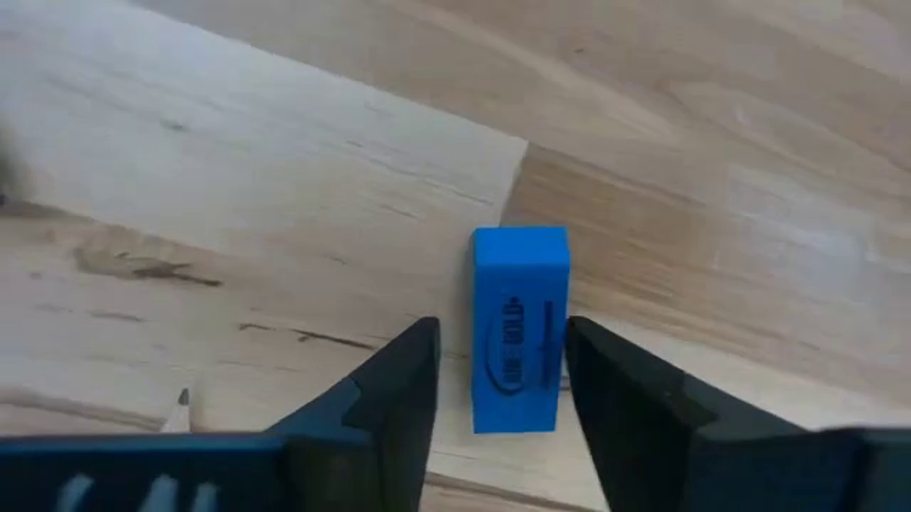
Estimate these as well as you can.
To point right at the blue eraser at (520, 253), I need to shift 0.1 centimetres right and 2.2 centimetres up.
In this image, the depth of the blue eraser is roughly 9.8 centimetres.
